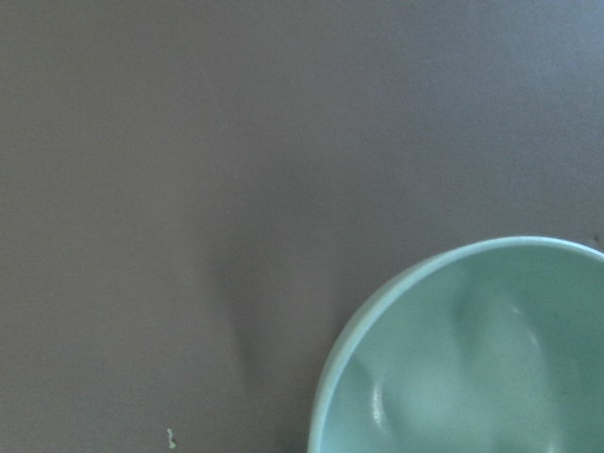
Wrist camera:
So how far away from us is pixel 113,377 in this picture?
17.1 centimeters

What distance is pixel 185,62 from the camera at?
17.4 centimeters

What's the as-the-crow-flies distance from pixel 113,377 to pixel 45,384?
2.5 centimeters

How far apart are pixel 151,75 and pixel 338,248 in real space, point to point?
10.1 centimeters

